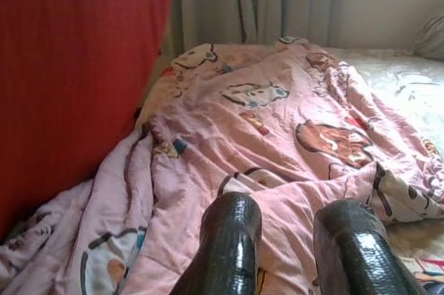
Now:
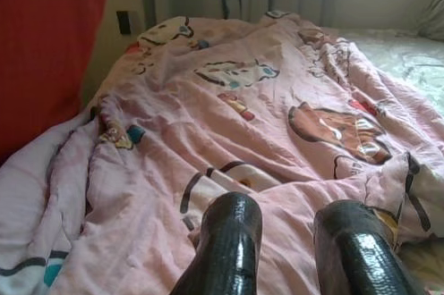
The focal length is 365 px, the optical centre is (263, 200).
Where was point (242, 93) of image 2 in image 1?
[259, 112]
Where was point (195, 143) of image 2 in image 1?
[225, 153]
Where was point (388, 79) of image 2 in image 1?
[379, 98]
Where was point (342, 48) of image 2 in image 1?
[342, 71]
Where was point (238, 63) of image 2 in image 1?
[255, 84]
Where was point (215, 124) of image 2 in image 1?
[239, 138]
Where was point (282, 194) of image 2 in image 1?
[287, 189]
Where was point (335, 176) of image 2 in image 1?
[329, 178]
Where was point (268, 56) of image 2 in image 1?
[281, 78]
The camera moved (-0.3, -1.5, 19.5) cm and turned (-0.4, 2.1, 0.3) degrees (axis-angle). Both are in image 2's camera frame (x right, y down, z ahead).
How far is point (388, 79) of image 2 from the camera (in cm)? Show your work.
In image 1: (379, 98)
Lens distortion: small
With the camera's turn undone = (379, 98) rotated by (0.4, -2.1, -0.3) degrees = (364, 96)
Shift in x = 364 - 388 = -24 px
Pixels from centre = 364 - 263 = 101 px
Depth = (focal length * move right - pixels from centre * move ahead) / shift = (365 * (-0.3) - 101 * 19.5) / (-24) = (-109.5 - 1969.5) / (-24) = -2079 / (-24) = 86.6 cm
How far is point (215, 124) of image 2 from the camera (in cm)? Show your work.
In image 1: (239, 138)
Lens distortion: small
With the camera's turn undone = (239, 138) rotated by (0.4, -2.1, -0.3) degrees = (225, 135)
Shift in y = 135 - 124 = 11 px
Pixels from centre = 135 - 200 = -65 px
Depth = (focal length * move down - pixels from centre * move ahead) / shift = (365 * (-1.5) - (-65) * 19.5) / 11 = (-547.5 - (-1267.5)) / 11 = 720 / 11 = 65.5 cm
